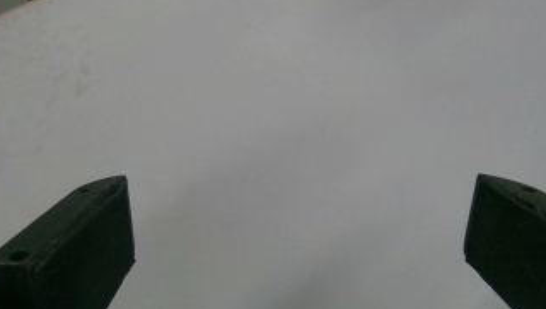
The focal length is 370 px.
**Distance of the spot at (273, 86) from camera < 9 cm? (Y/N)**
N

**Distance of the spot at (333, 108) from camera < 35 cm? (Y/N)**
Y

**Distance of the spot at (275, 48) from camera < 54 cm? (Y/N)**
Y

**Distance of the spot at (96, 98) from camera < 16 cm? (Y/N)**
N

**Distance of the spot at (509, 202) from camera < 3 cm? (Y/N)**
N

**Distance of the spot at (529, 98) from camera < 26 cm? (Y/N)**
Y

